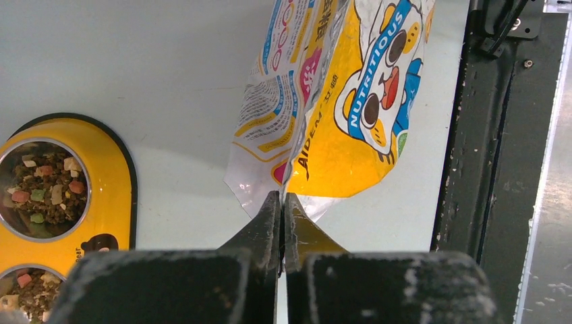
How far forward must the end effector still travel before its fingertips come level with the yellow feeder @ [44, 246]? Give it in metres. 0.078 m in the pointing direction.
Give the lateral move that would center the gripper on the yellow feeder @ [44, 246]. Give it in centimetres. Probably 32.3 cm to the left.
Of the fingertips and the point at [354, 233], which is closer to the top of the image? The fingertips are closer to the top edge than the point at [354, 233].
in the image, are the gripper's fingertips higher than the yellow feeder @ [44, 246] Yes.
